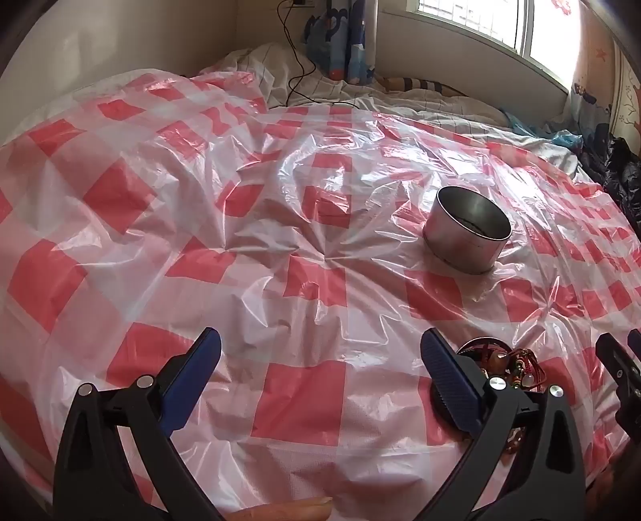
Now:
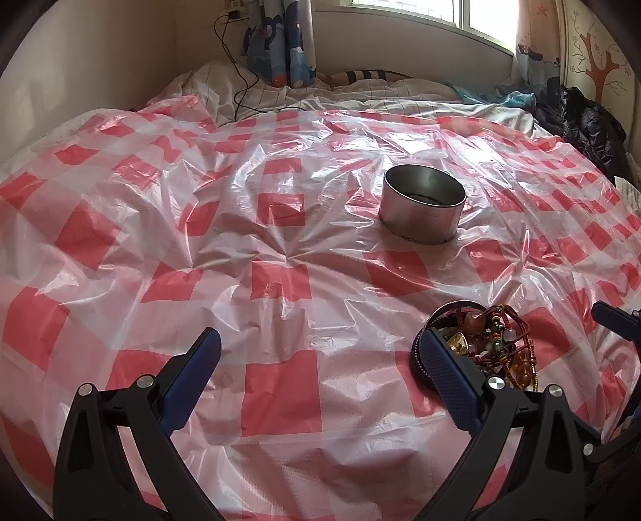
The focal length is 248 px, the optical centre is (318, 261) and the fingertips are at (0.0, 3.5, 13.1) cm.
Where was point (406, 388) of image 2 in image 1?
[424, 415]
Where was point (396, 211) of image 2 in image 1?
[442, 233]
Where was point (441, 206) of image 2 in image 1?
[487, 238]
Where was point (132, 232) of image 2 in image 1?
[168, 201]
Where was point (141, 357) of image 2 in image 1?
[157, 335]
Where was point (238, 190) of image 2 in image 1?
[285, 178]
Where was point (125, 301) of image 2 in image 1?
[149, 272]
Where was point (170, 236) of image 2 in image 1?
[207, 212]
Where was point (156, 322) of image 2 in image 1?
[179, 301]
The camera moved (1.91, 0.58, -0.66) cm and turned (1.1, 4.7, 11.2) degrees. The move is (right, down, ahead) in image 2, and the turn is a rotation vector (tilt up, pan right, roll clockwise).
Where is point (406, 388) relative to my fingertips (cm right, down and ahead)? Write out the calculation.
Match in image 1: (424, 415)
Lens distortion: too large to triangulate
Estimated depth ≈ 13.6 cm
Right of the camera ≈ 5.6 cm
Down from the camera ≈ 8.2 cm
Offset = (right, down, depth) − fingertips = (5.6, 8.2, 13.6) − (0.0, 3.5, 13.1) = (5.6, 4.7, 0.5) cm
Would closing now pinch that exact spot? no
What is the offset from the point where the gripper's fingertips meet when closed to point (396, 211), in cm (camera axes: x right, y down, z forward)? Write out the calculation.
Match in image 1: (442, 233)
Lens distortion: too large to triangulate
Estimated depth ≈ 24.2 cm
Right of the camera ≈ 8.0 cm
Down from the camera ≈ -5.1 cm
Offset = (right, down, depth) − fingertips = (8.0, -5.1, 24.2) − (0.0, 3.5, 13.1) = (8.0, -8.6, 11.1) cm
Would closing now pinch that exact spot? no
